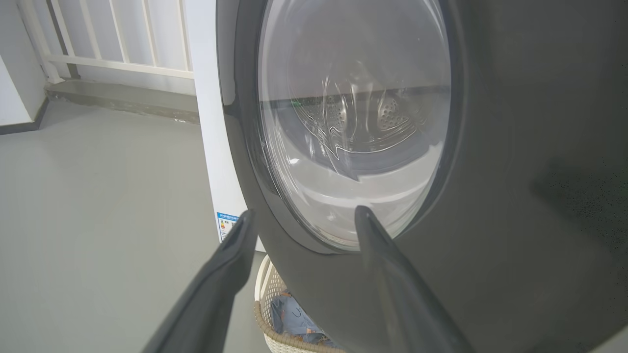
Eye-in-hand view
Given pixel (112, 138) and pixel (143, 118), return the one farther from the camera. Pixel (143, 118).
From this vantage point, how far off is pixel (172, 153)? 103.5 cm.
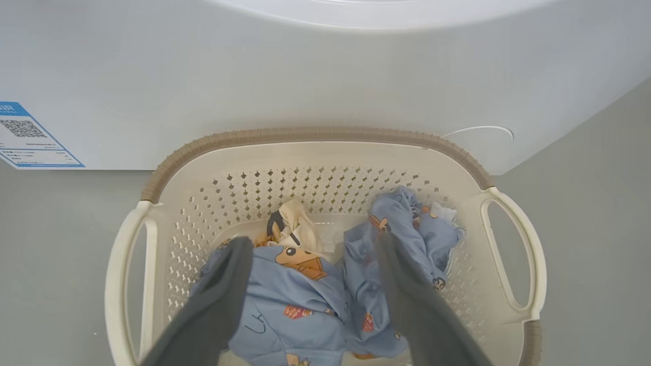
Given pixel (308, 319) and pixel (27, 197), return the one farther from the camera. Pixel (27, 197).
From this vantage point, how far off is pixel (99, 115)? 24.3 cm.
